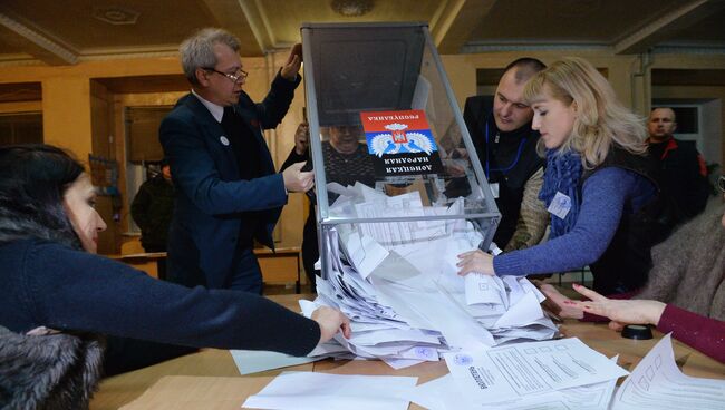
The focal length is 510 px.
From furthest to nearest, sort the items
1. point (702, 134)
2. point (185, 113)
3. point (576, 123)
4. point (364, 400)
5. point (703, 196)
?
point (702, 134), point (703, 196), point (185, 113), point (576, 123), point (364, 400)

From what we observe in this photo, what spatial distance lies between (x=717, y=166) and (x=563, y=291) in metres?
6.83

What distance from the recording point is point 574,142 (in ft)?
3.72

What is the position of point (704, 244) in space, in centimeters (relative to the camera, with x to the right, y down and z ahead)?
(70, 8, 104)

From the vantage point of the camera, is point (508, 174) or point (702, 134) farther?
point (702, 134)

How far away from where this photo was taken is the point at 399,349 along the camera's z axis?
2.71 feet

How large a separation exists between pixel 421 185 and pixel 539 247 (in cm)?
27

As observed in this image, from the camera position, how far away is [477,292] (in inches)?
34.9

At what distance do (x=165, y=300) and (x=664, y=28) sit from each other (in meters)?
5.85

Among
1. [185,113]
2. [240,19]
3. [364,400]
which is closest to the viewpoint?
[364,400]

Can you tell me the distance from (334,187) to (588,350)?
52 centimetres

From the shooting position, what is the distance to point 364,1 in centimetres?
464

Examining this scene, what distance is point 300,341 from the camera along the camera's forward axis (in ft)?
2.37

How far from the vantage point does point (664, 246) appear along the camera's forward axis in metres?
1.12

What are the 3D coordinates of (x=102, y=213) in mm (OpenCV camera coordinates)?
(-3004, 97, 5848)

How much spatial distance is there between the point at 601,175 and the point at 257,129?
1.09 meters

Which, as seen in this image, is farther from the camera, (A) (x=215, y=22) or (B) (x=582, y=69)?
(A) (x=215, y=22)

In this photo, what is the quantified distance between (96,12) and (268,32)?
1.55 metres

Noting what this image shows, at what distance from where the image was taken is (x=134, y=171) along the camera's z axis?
6379 mm

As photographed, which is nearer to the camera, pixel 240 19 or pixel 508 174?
pixel 508 174

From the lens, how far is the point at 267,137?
18.5 feet

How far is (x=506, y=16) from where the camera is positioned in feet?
16.3

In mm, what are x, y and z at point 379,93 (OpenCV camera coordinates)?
(45, -290, 1312)
